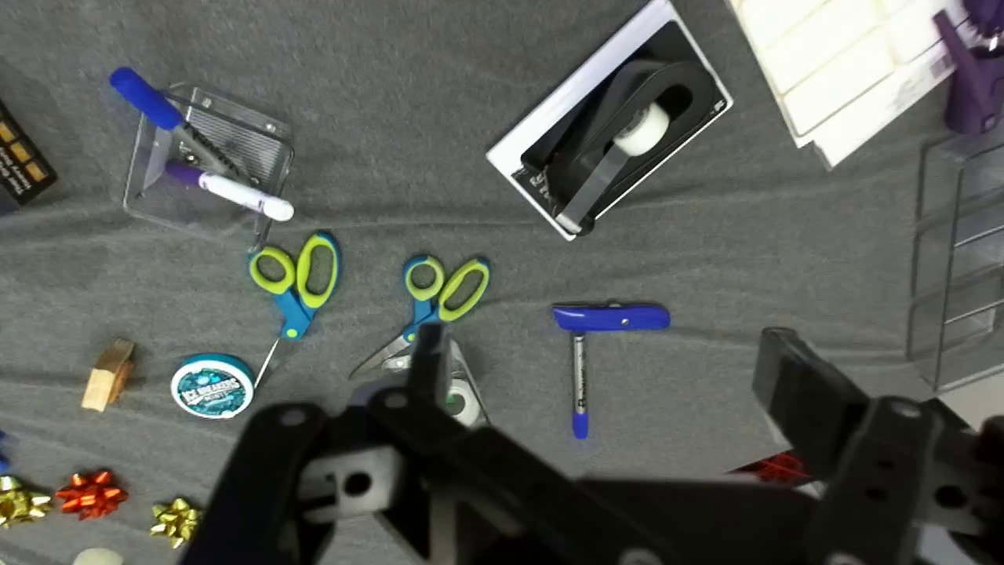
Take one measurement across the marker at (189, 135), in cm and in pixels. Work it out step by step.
Physical span: about 11.5 cm
Opposite edges: (115, 71), (237, 177)
Span in pixels = sqrt((237 - 115)^2 + (177 - 71)^2) = 162 px
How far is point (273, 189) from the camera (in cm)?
51.1
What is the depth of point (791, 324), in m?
0.70
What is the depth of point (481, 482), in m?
0.09
